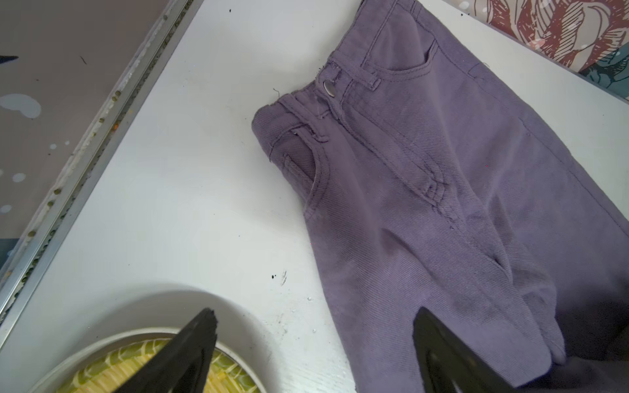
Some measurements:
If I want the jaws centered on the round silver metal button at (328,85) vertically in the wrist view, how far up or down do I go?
Up 7.8 cm.
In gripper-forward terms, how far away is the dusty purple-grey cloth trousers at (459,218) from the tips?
About 10.8 cm.
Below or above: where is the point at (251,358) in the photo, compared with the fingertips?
Below.
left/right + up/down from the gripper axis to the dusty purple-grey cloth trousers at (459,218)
Right 13.4 cm, down 2.4 cm.
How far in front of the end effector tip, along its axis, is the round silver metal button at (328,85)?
About 17.6 cm.
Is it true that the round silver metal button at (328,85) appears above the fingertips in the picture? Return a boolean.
True.
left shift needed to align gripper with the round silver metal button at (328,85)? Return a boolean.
False
